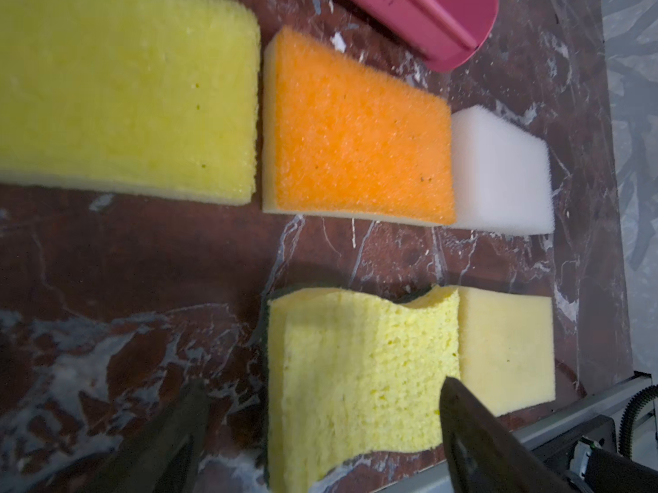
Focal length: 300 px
* **Camera frame vertical offset sign from the tool axis for the white sponge at pixel 500,172:** up
* **the large yellow sponge at pixel 81,76 horizontal side vs hand:** left
* **sensor-to-large yellow sponge at pixel 81,76 distance (cm):** 8
* **camera depth of the white sponge at pixel 500,172 (cm):** 20
* **required TCP move to reach the orange sponge at pixel 357,130 (cm; count right and down and forward as positive):** 2, -6, 8
* **tool tip to the pale yellow sponge at pixel 505,348 (cm):** 15
* **the wavy yellow sponge at pixel 357,343 separation from fingertips (cm):** 3
